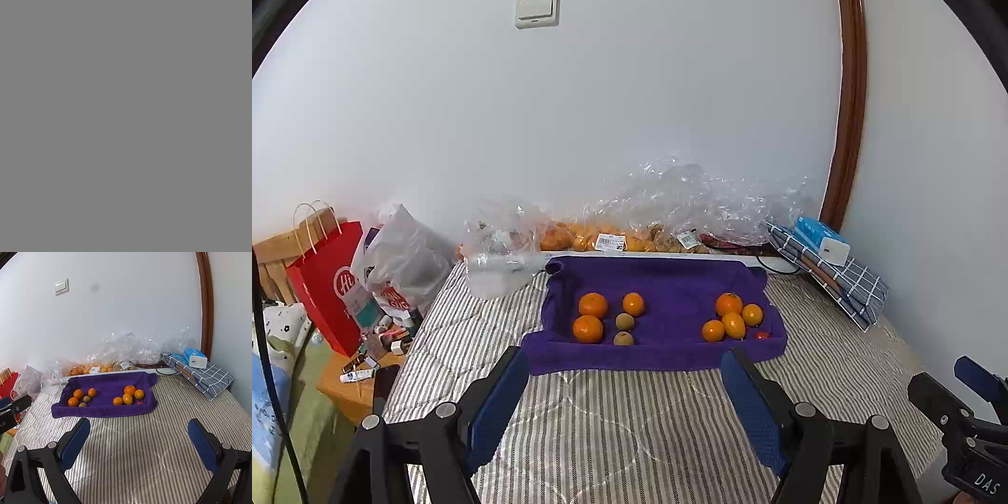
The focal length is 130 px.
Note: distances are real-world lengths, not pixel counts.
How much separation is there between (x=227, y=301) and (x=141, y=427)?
0.671 meters

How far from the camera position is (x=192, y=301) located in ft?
1.778

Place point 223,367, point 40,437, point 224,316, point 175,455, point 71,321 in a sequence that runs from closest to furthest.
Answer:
point 175,455 → point 40,437 → point 224,316 → point 223,367 → point 71,321

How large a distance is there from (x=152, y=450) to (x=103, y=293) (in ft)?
2.299

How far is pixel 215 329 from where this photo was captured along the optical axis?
1.726 ft

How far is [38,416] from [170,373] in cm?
60.3

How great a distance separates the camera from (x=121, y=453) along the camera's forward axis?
26.8 cm

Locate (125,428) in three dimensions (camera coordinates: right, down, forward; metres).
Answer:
(-0.003, 0.143, 0.334)

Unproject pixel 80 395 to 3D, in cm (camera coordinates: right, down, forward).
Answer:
(-18.0, 6.6, 46.4)

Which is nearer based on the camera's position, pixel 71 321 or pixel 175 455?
pixel 175 455

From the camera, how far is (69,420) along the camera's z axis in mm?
385

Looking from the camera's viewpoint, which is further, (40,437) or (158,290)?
(158,290)

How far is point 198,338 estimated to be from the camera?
25.44 inches

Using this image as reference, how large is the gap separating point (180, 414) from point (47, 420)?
47.4cm

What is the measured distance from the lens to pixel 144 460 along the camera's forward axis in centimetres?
24.4

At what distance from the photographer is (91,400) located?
458 millimetres

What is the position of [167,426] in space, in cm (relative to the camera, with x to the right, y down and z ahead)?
(11.4, 13.7, 31.9)

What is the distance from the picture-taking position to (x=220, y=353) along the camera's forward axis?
1.752 ft

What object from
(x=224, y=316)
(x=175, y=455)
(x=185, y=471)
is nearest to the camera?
(x=185, y=471)

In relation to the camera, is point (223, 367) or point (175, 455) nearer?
point (175, 455)

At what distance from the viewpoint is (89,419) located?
381 mm

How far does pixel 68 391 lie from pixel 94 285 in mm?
543

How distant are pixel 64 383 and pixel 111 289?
540 mm
